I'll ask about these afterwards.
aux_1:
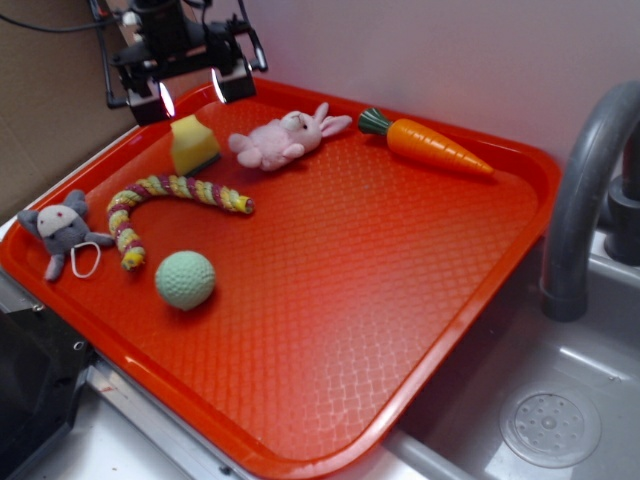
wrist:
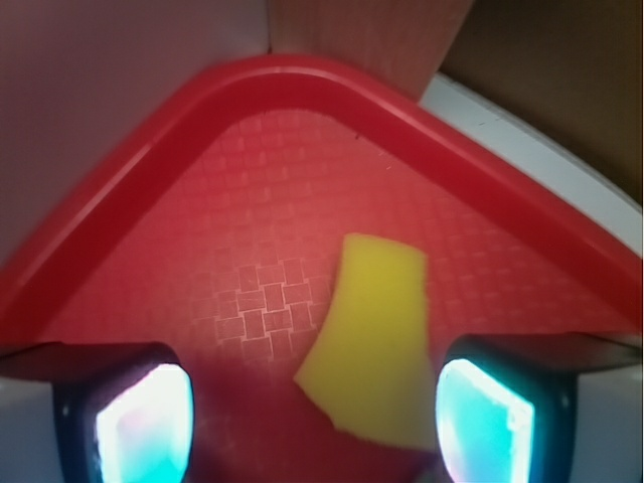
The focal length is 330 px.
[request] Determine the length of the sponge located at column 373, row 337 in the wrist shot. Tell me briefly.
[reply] That's around 5.7 cm.
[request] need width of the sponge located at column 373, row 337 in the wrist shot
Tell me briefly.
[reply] That'd be about 3.2 cm.
